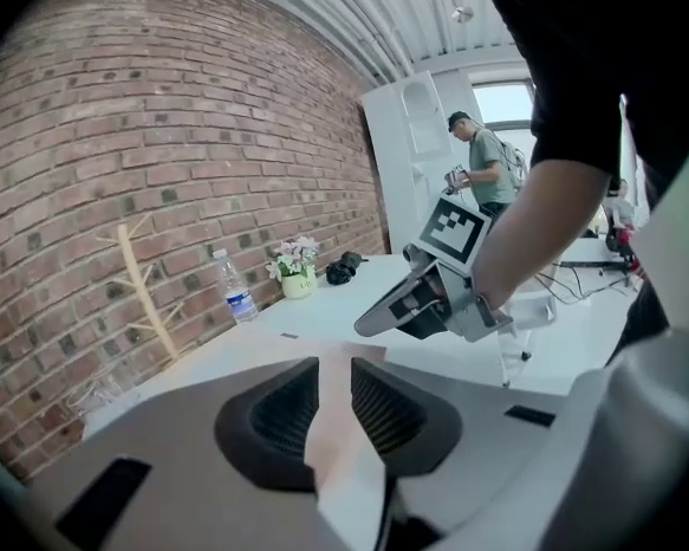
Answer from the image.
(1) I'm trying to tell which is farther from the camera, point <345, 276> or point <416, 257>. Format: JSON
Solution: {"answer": "point <345, 276>"}
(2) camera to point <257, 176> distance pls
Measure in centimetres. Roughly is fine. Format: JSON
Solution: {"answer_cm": 53}
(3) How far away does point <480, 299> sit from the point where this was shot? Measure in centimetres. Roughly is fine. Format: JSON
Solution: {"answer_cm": 17}
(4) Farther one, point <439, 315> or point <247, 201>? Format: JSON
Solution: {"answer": "point <247, 201>"}
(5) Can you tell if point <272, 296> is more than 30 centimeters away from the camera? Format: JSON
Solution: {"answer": true}
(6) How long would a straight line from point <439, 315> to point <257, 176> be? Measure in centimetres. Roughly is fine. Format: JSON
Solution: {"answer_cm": 65}
